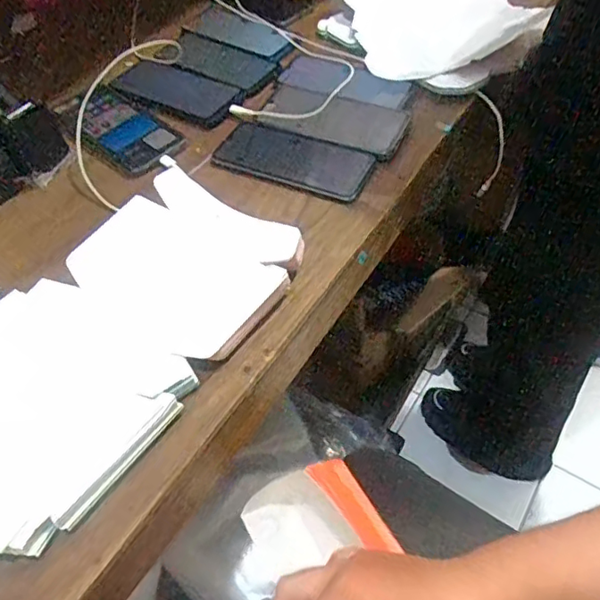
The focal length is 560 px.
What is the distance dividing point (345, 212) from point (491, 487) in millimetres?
851

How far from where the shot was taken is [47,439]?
402 mm

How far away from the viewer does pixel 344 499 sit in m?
0.43

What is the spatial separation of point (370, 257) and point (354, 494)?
22.4 centimetres

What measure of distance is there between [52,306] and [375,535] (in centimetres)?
31.9

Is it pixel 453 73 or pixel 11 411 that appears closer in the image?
pixel 11 411

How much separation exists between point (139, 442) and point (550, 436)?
874 mm

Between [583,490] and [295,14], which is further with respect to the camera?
[583,490]

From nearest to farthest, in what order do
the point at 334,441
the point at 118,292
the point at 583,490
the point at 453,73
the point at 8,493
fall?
the point at 8,493, the point at 118,292, the point at 453,73, the point at 334,441, the point at 583,490

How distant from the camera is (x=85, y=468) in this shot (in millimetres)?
377

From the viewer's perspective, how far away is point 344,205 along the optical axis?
1.834 ft

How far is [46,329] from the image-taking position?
46.1 centimetres

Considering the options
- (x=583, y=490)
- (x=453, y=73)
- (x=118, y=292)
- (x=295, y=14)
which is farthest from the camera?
(x=583, y=490)

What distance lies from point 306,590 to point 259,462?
0.49 meters

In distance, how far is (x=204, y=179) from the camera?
0.59 meters

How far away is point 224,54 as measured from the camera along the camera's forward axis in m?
0.72

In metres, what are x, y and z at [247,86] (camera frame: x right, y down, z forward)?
(-0.062, -0.252, 0.662)

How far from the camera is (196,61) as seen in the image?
2.294 ft

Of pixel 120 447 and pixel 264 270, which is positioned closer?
pixel 120 447

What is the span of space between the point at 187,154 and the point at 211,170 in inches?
1.41

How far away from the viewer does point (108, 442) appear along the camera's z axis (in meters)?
0.39

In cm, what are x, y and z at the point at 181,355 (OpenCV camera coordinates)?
(-9.1, 4.3, 43.4)

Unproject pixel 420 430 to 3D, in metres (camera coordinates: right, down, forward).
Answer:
(0.263, 0.284, 1.221)
